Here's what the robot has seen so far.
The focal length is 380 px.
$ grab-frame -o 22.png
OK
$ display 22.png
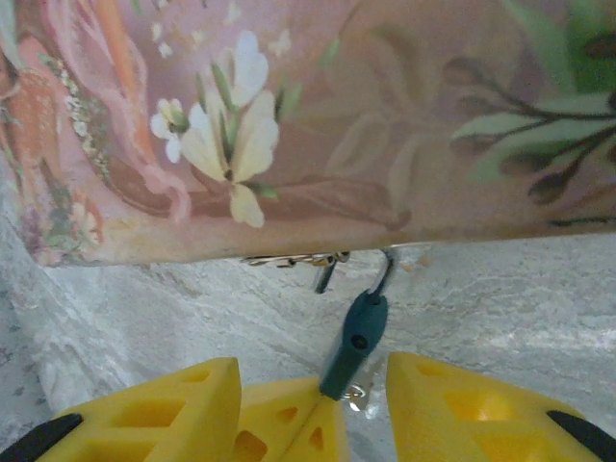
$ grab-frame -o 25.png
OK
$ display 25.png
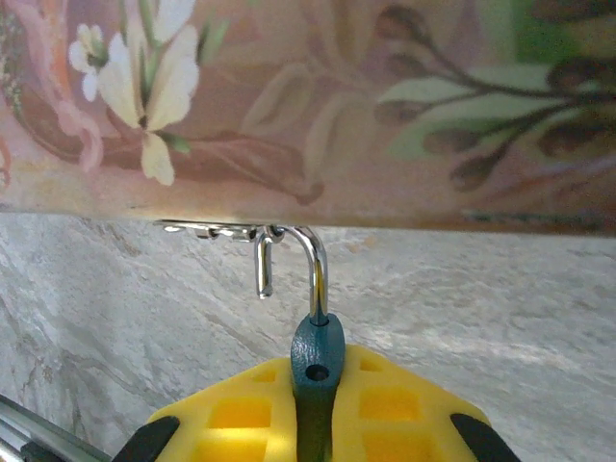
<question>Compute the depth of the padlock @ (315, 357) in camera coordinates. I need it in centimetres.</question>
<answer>7.7 cm.</answer>
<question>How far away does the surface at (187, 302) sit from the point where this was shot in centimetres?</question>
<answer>20.2 cm.</answer>
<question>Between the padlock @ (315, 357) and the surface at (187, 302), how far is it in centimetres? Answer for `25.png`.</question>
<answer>14.2 cm.</answer>
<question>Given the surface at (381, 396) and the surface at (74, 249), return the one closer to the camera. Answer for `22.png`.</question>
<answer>The surface at (74, 249).</answer>
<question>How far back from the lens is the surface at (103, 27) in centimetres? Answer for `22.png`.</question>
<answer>8.4 cm.</answer>
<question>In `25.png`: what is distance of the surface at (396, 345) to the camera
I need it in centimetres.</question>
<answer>13.7 cm.</answer>
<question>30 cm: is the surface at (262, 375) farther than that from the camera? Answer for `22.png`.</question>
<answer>No.</answer>
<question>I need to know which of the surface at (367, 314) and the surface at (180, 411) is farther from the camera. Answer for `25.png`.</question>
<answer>The surface at (367, 314).</answer>
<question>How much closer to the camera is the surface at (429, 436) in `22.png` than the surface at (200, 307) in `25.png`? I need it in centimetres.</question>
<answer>13.4 cm.</answer>
